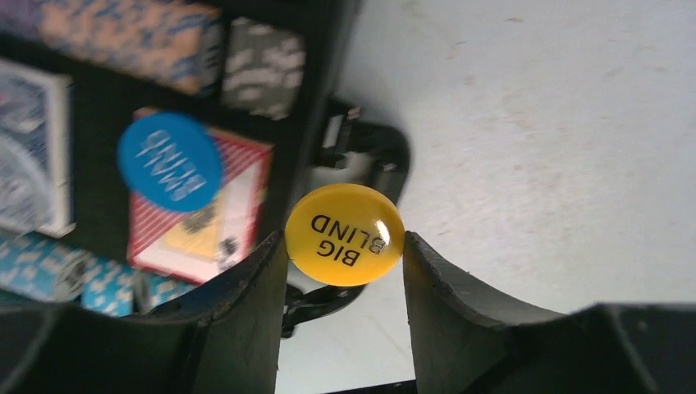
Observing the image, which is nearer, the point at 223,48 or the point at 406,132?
the point at 223,48

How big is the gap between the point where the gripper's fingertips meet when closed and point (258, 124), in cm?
7.2

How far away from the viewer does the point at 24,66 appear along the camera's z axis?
0.17 meters

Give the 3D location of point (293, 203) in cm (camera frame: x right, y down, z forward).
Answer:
(-3.0, 0.3, 18.6)

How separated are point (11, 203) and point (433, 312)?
0.767ft

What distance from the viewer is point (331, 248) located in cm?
14.4

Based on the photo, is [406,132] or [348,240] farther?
[406,132]

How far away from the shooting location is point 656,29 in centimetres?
18.5

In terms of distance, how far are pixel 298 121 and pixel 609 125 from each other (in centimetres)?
18.0

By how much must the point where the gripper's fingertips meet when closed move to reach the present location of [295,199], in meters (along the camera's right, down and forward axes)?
(-0.027, -0.017, 0.036)

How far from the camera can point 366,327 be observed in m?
0.28

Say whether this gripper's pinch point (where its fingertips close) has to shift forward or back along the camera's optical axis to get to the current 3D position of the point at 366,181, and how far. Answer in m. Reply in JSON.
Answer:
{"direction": "forward", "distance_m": 0.064}

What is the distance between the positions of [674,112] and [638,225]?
71 millimetres

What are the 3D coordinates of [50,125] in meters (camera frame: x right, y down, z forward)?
(-0.153, -0.037, 0.178)

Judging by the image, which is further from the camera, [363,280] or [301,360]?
[301,360]

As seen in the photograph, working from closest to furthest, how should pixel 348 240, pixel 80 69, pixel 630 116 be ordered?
pixel 348 240 → pixel 80 69 → pixel 630 116

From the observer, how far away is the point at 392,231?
5.52 inches

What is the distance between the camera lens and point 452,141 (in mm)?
217

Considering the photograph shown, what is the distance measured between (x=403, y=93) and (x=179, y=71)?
121 millimetres

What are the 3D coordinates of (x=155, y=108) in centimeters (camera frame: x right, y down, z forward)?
(-9.6, -4.4, 17.3)

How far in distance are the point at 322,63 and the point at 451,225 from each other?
138 mm

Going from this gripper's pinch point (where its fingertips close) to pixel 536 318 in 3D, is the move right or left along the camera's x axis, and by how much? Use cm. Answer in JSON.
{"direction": "right", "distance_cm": 3.5}

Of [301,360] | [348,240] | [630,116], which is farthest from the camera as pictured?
[301,360]

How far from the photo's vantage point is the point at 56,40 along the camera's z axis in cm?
15.6

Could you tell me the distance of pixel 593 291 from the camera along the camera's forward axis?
0.24m

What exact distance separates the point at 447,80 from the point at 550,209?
0.353 ft

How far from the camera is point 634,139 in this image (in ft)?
0.68
